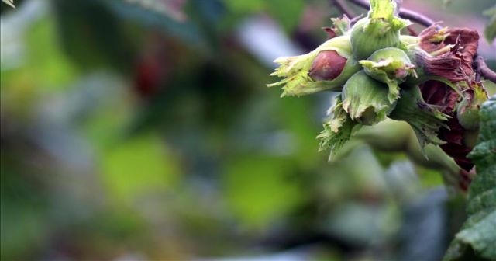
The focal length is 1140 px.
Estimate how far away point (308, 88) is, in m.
0.490
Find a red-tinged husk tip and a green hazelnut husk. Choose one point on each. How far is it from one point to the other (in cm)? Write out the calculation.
Red-tinged husk tip: pixel (449, 52), depth ≈ 48.8 cm
Green hazelnut husk: pixel (316, 68), depth ≈ 48.6 cm
Difference in the image plane ≈ 5.8 cm
Depth difference = 48.8 − 48.6 = 0.2 cm
Straight-line distance = √(difference in the image plane² + depth difference²) = √(5.8² + 0.2²) = 5.8 cm
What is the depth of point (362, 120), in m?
0.484
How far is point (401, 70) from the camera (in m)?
0.477
